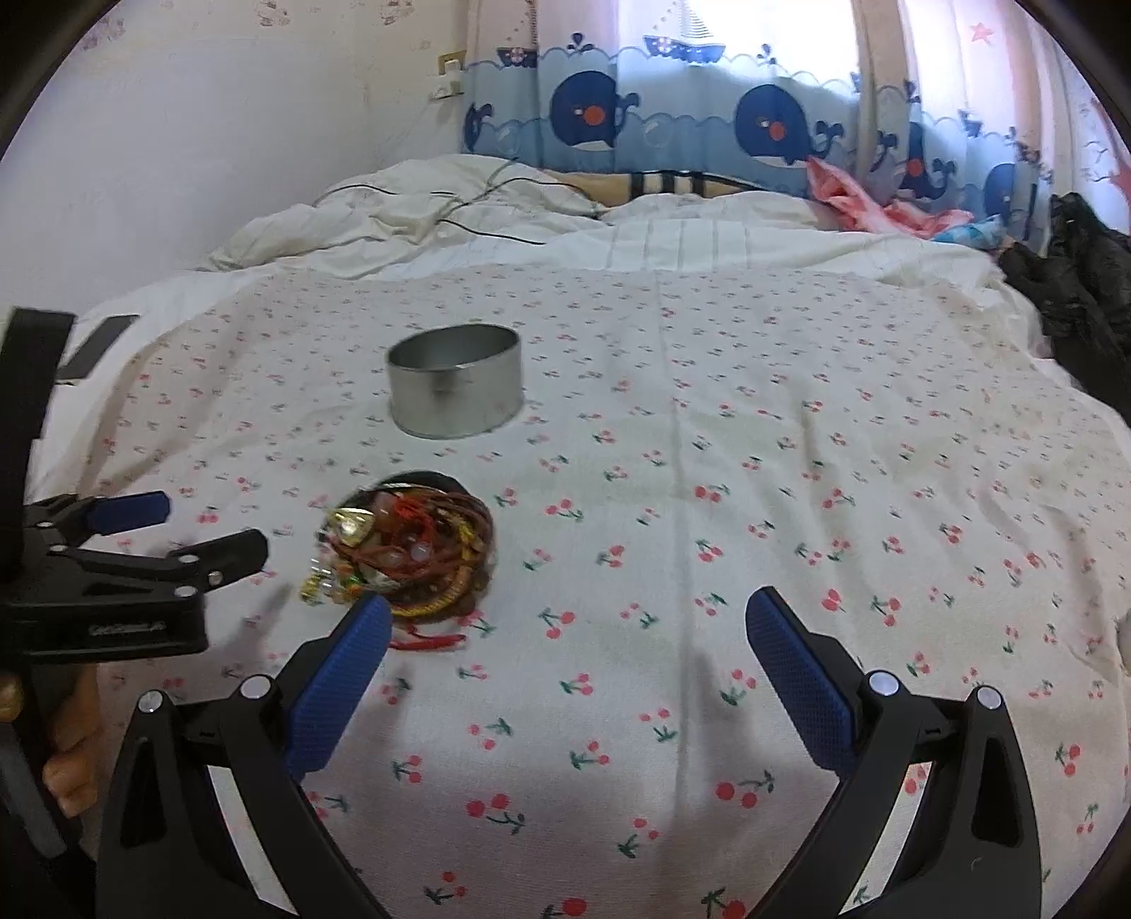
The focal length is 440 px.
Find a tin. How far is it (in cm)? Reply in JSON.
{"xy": [456, 379], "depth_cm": 25.9}
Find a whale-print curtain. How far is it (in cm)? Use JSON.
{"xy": [707, 121], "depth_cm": 76.7}
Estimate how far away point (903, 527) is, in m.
0.18
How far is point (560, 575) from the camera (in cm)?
19.2
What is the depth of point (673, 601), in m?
0.17
